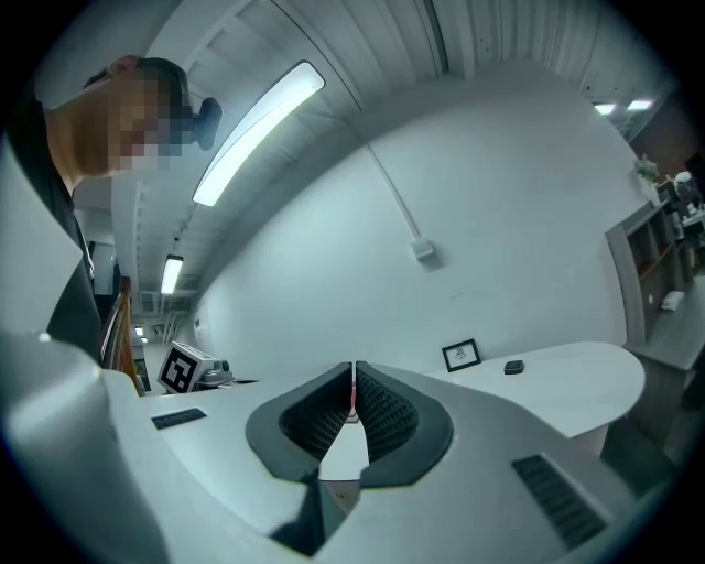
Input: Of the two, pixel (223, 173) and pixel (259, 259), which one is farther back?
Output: pixel (259, 259)
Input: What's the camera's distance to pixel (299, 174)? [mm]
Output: 1248
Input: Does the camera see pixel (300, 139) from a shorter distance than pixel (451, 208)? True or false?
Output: false
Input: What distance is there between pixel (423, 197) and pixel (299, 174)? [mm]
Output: 1063
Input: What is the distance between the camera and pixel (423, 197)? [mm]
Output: 787
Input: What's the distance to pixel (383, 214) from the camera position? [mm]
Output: 888
